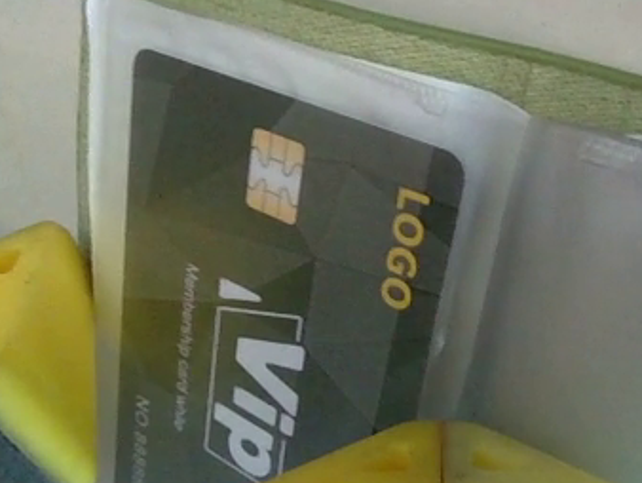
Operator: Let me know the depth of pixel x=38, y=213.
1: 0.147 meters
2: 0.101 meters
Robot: 1: 0.147 meters
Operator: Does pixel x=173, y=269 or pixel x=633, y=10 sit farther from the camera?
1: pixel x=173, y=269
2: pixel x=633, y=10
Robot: 1: pixel x=173, y=269
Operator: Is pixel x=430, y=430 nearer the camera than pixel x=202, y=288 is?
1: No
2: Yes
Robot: 2: Yes
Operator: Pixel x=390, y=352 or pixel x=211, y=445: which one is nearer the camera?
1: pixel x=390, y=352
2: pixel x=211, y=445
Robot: 1: pixel x=390, y=352
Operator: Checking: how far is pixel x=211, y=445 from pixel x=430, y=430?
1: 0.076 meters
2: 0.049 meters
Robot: 2: 0.049 meters
